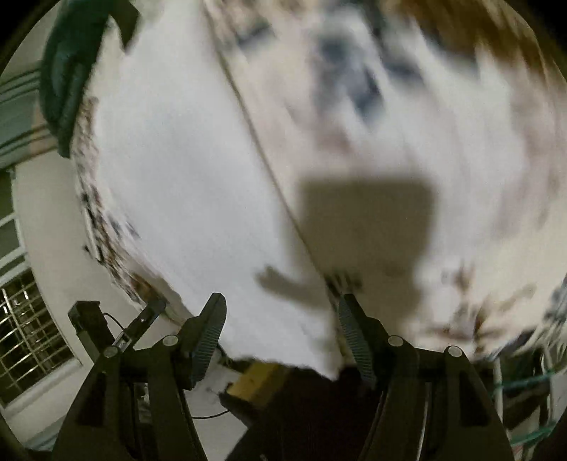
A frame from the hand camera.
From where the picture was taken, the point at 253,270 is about 16.3 cm away.
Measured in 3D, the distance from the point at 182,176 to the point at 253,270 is 9.6 cm.
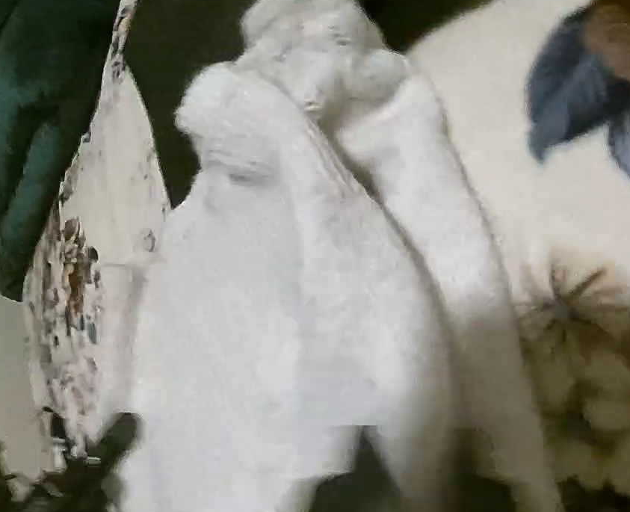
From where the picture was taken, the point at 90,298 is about 41.8 cm away.
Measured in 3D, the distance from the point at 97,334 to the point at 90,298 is 4.2 cm.
